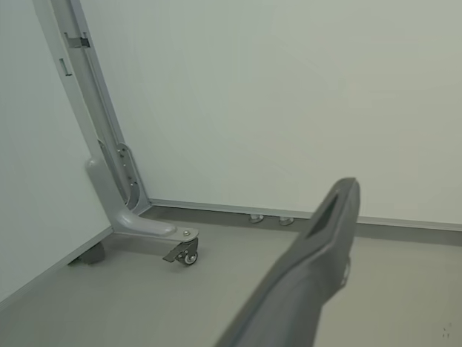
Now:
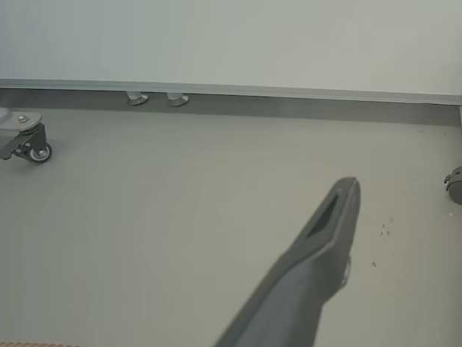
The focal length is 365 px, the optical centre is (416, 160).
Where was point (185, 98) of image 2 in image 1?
[291, 220]
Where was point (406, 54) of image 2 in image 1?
[461, 197]
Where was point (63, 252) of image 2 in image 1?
[211, 336]
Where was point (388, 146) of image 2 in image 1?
[444, 265]
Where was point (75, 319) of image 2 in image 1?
out of view
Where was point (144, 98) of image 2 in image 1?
[261, 218]
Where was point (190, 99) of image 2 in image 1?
[294, 220]
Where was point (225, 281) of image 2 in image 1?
out of view
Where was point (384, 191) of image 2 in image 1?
[443, 302]
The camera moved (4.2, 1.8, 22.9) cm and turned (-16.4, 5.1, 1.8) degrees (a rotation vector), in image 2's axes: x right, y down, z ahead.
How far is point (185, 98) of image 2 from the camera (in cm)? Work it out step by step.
Match in image 1: (291, 220)
Lens distortion: small
With the camera's turn undone = (291, 220) rotated by (16.4, -5.1, -1.8) degrees = (255, 120)
Parallax in x = 255 - 185 = 70 px
Pixels from centre = 255 - 416 = -161 px
Depth = (focal length × move right - pixels from centre × move ahead) / parallax = (365 × 4.2 - (-161) × 22.9) / 70 = (1533 - (-3686.9)) / 70 = 5219.9 / 70 = 74.6 cm
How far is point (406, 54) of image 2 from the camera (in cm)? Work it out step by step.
Match in image 1: (461, 197)
Lens distortion: small
With the camera's turn undone = (461, 197) rotated by (16.4, -5.1, -1.8) degrees = (428, 91)
Parallax in y = 91 - 54 = 37 px
Pixels from centre = 91 - 160 = -69 px
Depth = (focal length × move down - pixels from centre × move ahead) / parallax = (365 × 1.8 - (-69) × 22.9) / 37 = (657 - (-1580.1)) / 37 = 2237.1 / 37 = 60.5 cm
